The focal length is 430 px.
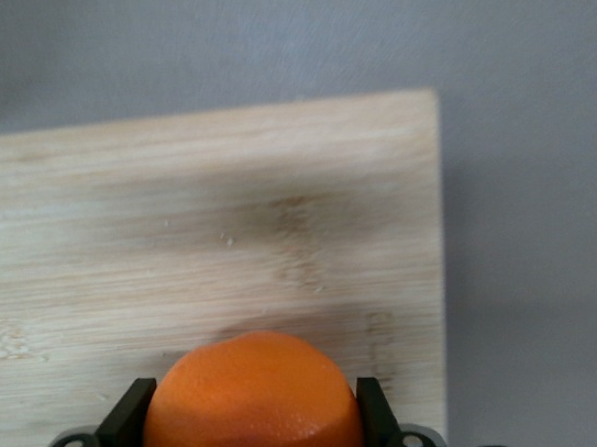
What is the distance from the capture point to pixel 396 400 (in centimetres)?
18.3

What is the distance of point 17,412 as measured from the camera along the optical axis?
0.180 metres

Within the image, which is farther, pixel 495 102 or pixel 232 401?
pixel 495 102

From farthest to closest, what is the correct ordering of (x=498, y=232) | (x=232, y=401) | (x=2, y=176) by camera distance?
(x=498, y=232), (x=2, y=176), (x=232, y=401)

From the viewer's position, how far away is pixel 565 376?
0.194 metres

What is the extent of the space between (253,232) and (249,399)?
6.3 centimetres

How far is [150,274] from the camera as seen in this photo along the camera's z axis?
167mm

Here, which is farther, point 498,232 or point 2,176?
point 498,232

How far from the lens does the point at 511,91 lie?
6.57 inches

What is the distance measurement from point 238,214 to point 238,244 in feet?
0.039

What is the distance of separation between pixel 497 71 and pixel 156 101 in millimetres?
131

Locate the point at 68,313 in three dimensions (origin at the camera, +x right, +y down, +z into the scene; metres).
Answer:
(-0.094, 0.037, 0.170)

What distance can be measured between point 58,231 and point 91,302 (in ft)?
0.103

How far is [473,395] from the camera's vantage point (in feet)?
0.638

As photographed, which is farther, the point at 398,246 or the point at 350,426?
the point at 398,246

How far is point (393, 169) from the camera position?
0.161 m

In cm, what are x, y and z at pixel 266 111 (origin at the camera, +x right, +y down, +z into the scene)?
(-1.2, -4.1, 15.6)

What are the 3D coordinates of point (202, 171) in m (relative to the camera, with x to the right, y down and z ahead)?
(-0.036, -0.019, 0.159)

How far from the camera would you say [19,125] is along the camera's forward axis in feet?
0.541

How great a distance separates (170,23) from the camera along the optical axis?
15.8cm

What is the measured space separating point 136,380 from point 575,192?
0.186 metres

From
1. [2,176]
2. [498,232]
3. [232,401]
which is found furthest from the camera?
[498,232]
